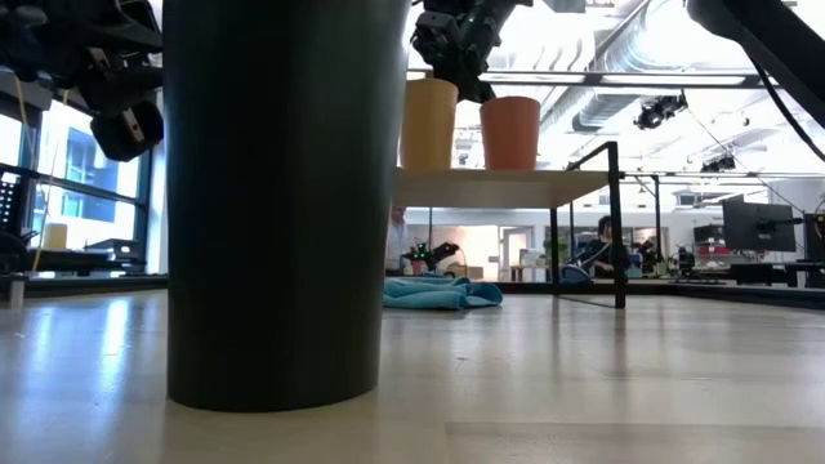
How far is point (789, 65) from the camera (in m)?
0.419
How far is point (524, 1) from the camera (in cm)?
59.1
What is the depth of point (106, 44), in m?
0.312
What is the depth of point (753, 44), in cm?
44.5
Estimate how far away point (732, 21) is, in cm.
44.7
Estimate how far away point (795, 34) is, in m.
0.418
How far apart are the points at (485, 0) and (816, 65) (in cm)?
36.9
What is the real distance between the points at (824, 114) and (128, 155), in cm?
66.9
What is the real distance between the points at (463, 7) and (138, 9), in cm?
41.9
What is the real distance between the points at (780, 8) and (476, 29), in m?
0.324
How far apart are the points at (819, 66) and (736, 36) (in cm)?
8.7
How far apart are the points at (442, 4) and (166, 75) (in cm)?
43.0
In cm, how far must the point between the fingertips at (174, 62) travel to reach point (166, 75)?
1.3
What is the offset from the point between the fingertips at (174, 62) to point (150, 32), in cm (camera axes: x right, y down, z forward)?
-1.6, -2.0, -0.6
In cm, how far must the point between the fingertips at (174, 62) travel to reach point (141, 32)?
2.9
